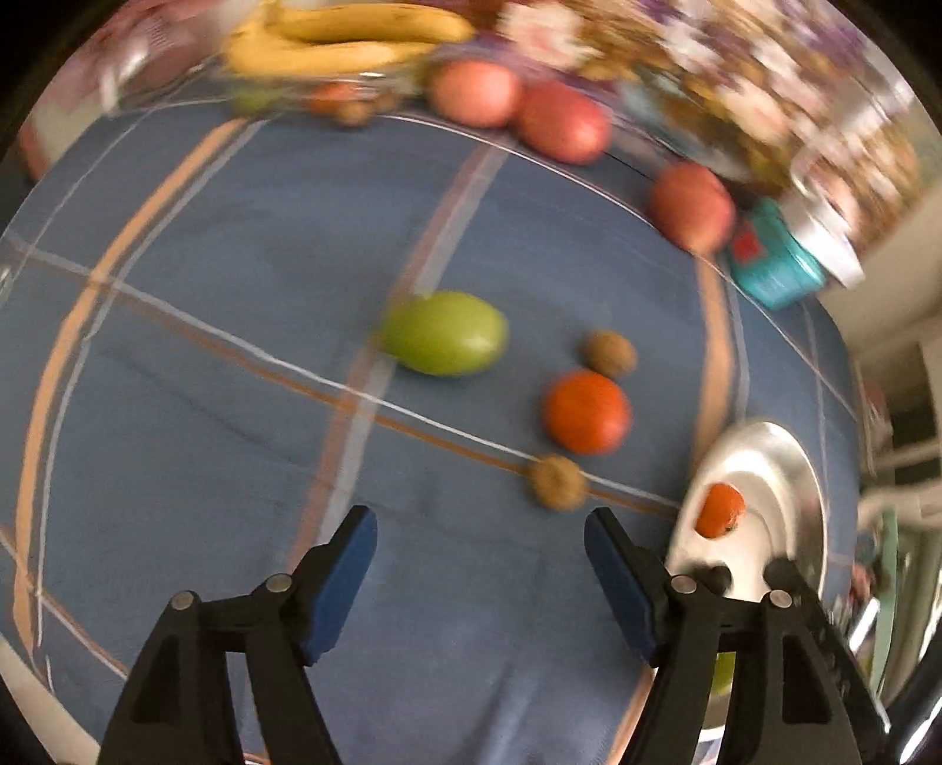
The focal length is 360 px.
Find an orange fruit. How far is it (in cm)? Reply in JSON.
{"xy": [587, 412], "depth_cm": 15.3}
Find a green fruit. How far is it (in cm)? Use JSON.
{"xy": [443, 333], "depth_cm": 14.4}
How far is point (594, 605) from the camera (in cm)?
16.1
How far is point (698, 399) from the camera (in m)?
0.204
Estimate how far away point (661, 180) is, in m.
0.218
